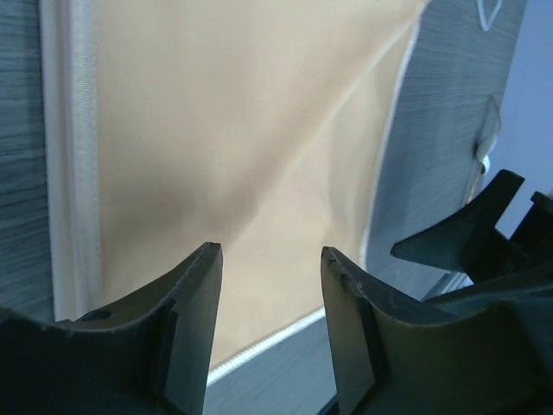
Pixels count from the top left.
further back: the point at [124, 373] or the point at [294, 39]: point at [294, 39]
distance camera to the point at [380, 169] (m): 0.293
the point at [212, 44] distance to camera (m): 0.143
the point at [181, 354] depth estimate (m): 0.086
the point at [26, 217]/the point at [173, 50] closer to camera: point at [26, 217]
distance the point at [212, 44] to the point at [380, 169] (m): 0.193
